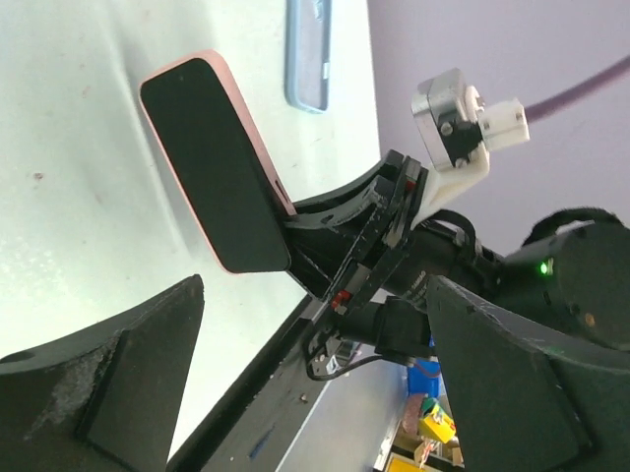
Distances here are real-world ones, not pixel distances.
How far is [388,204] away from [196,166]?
132 millimetres

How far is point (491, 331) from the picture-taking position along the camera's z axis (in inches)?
3.63

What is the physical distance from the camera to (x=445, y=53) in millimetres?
616

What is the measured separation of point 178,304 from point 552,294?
0.162 m

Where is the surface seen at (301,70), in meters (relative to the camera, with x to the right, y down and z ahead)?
(-0.019, -0.187, 0.425)

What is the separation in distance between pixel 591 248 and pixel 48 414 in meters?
0.207

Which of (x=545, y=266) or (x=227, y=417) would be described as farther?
(x=227, y=417)

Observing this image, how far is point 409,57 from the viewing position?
0.643 meters

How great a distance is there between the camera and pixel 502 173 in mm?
670

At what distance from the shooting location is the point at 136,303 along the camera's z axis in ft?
0.907

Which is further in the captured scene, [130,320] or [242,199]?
[242,199]

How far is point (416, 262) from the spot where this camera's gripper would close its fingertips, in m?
0.109

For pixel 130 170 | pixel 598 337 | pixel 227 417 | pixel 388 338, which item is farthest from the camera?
pixel 388 338

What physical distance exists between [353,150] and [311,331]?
27.3 centimetres

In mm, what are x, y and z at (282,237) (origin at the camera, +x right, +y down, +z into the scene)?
(-25, -1, 261)

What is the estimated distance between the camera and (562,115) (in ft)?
1.929

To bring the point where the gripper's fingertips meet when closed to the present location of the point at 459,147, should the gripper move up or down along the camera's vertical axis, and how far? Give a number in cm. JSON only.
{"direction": "up", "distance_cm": 6.3}

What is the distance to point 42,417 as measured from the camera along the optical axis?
63mm

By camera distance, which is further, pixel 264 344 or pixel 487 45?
pixel 487 45

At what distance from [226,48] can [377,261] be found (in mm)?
230

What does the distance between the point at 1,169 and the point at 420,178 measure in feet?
0.758

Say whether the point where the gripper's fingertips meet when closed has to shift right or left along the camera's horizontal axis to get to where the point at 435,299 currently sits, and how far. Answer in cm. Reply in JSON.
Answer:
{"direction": "right", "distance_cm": 4.3}

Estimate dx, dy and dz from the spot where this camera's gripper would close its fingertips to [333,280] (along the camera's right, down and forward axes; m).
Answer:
(0.012, 0.011, 0.113)

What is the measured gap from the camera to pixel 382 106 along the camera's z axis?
27.70 inches

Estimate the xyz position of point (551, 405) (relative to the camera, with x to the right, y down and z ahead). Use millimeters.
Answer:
(42, 30, 69)

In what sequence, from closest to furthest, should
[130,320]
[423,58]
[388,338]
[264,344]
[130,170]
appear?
[130,320] < [130,170] < [264,344] < [388,338] < [423,58]

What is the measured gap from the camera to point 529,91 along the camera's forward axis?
0.592 m
